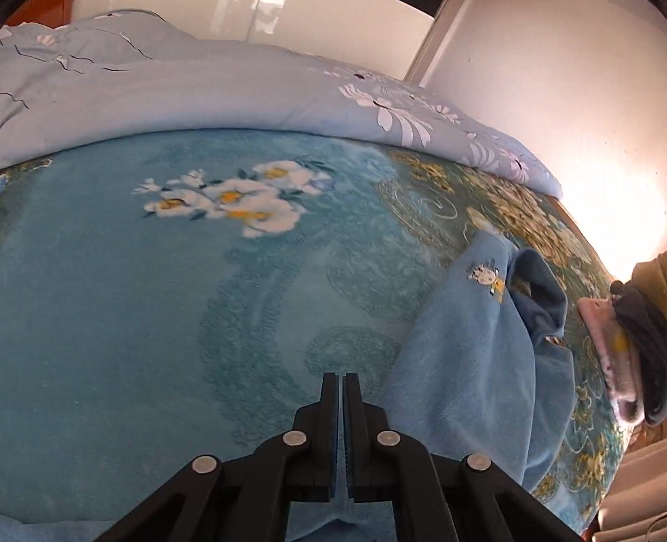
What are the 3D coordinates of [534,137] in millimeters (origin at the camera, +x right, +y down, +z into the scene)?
(1679, -1194, 1828)

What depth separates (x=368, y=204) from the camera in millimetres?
348

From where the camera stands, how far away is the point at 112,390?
0.132 m

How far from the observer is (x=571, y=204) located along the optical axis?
1606mm

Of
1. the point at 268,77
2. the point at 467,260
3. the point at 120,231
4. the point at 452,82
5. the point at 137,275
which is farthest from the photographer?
the point at 452,82

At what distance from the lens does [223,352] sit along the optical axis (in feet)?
0.580

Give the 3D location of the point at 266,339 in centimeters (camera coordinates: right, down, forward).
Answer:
(-4.7, 4.7, 19.3)

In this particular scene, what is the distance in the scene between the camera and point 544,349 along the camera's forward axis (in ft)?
0.808

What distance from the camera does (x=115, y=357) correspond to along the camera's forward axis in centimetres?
14.7

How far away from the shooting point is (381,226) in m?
0.325

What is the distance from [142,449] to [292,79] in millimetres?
633

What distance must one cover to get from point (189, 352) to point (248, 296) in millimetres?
64

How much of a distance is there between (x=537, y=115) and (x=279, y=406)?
2777 mm

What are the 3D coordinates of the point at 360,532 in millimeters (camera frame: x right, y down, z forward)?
(16, 148, 115)

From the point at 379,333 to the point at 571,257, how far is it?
0.658 metres

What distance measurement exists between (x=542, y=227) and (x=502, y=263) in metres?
0.464

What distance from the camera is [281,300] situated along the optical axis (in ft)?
0.722

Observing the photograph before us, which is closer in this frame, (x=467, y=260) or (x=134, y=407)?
(x=134, y=407)

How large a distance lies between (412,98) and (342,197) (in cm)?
66.6

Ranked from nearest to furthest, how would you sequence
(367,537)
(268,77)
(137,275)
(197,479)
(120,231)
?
1. (197,479)
2. (367,537)
3. (137,275)
4. (120,231)
5. (268,77)

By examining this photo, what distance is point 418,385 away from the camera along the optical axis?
169 mm

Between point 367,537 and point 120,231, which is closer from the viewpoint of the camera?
point 367,537

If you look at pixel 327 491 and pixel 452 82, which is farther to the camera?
pixel 452 82
